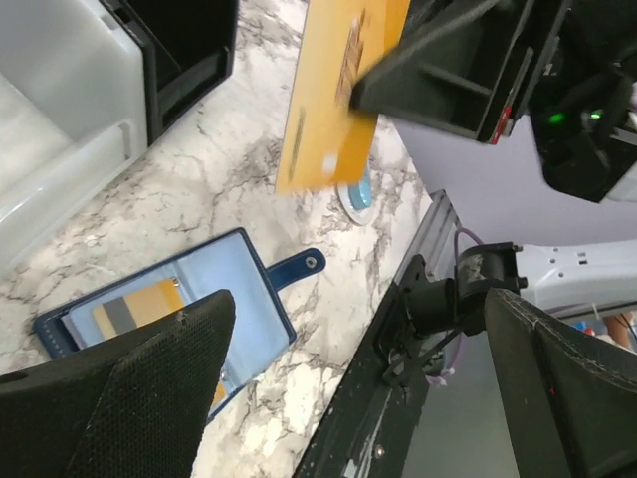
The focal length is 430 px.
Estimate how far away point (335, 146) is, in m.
0.17
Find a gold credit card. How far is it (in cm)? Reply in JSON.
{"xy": [139, 308], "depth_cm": 24.9}
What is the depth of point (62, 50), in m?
0.21
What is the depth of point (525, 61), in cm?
20.7
